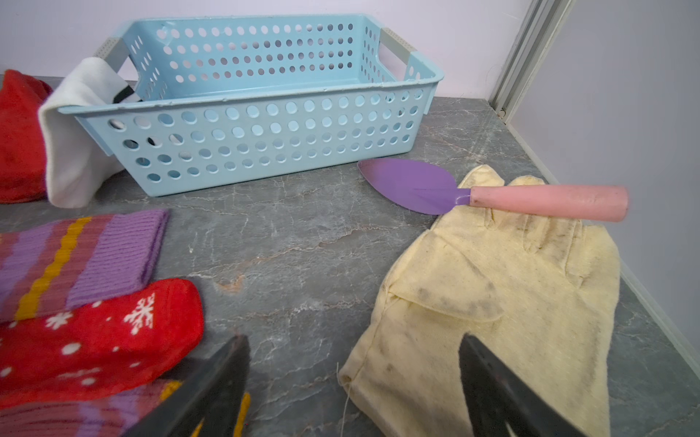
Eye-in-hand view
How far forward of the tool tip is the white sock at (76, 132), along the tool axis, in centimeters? 11.1 cm
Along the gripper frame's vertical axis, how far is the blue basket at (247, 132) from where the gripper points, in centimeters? Up: 5.3 cm
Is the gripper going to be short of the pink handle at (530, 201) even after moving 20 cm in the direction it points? No
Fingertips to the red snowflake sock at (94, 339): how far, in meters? 0.160 m
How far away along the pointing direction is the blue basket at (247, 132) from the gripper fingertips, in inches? 5.7 in
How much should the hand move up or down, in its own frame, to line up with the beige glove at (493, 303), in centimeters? Down: 3.6 cm
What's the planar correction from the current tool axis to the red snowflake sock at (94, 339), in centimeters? Left: 15.2 cm / down: 3.8 cm
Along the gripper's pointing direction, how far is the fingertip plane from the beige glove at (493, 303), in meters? 0.060 m
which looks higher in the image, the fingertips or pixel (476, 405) The fingertips
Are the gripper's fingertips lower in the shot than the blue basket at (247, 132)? Yes
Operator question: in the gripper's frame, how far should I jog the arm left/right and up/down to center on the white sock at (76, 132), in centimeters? Left: 19.3 cm / up: 5.8 cm
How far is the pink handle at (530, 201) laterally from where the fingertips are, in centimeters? Right: 14.5 cm
